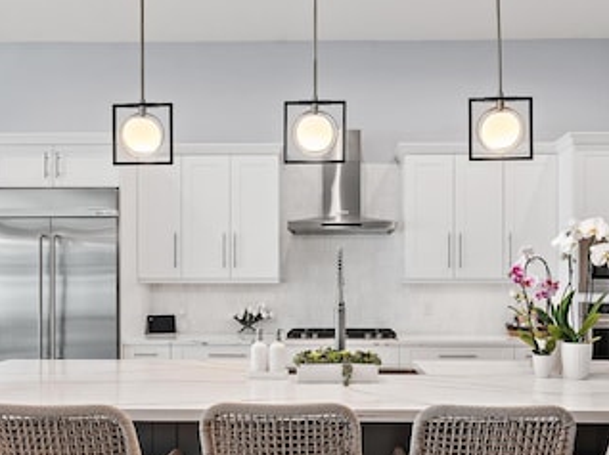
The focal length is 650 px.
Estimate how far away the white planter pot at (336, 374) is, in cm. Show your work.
Opposite edges: (295, 373), (379, 373)
Actual size ≈ 31.3 cm
Size in pixels = 379 − 295 = 84 px
Depth = focal length × actual size / size in pixels = 650 × 31.3 / 84 = 242.2 cm
